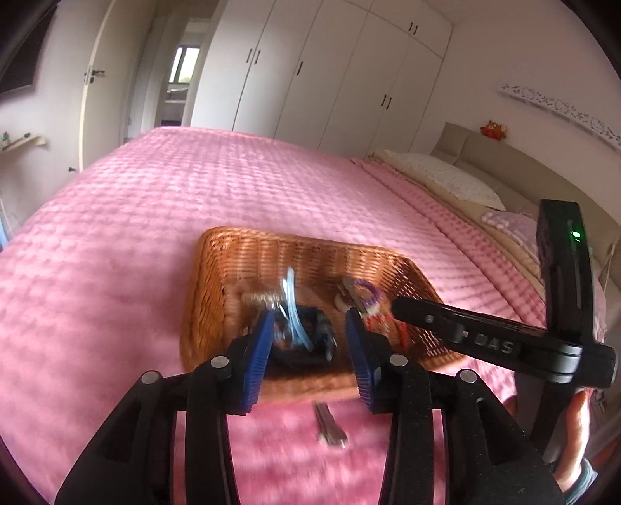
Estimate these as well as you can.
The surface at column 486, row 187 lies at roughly 40 inches from the camera.
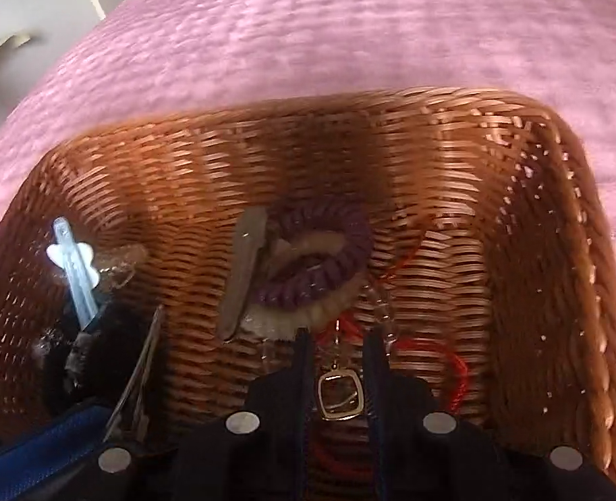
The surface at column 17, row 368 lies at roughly 7 inches from the camera.
